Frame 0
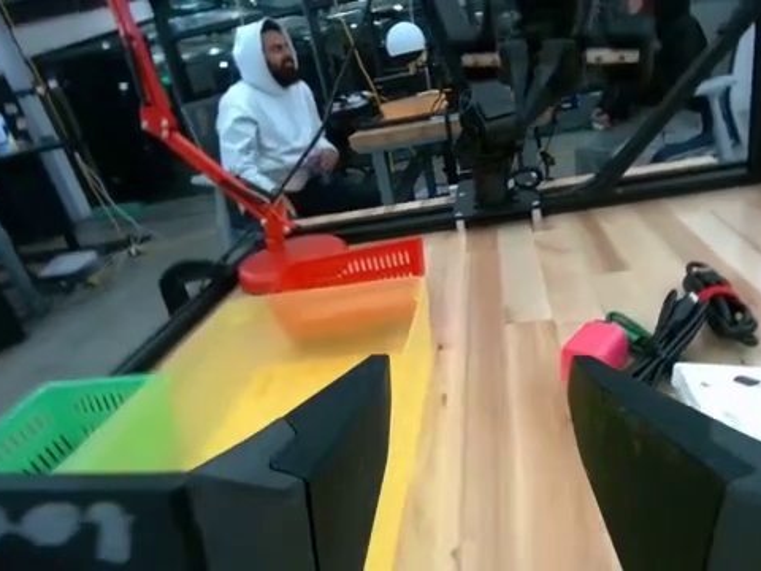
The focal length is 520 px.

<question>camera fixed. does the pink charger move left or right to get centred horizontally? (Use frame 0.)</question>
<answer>Left</answer>
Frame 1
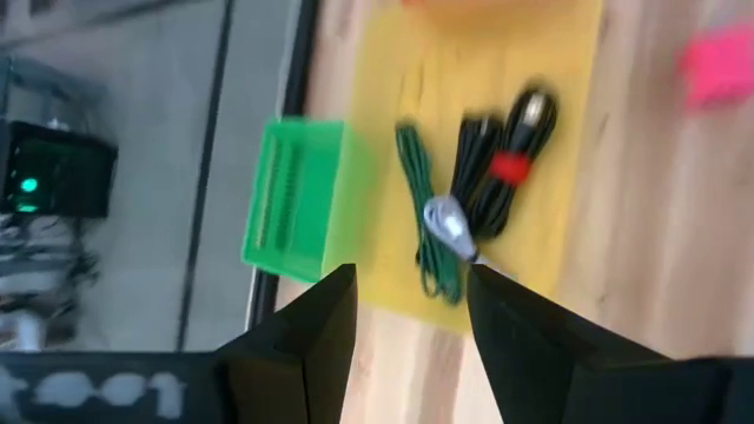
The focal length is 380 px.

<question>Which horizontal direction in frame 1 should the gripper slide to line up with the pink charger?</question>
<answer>Right</answer>
